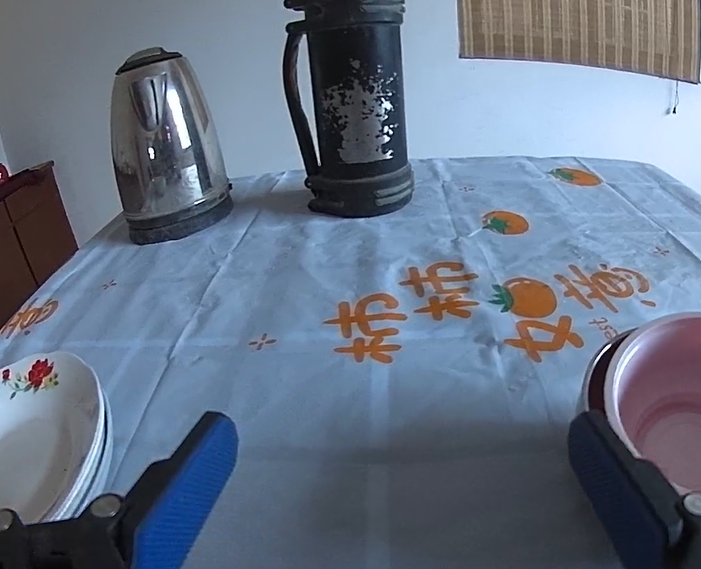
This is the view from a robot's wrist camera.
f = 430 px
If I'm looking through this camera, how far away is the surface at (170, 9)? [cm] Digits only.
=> 147.2
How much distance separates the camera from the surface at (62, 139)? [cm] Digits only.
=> 184.2
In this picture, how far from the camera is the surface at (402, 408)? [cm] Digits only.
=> 24.8
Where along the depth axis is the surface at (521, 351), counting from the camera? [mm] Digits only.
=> 274
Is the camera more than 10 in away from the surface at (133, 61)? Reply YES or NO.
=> YES
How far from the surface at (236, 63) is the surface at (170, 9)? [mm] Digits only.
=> 432
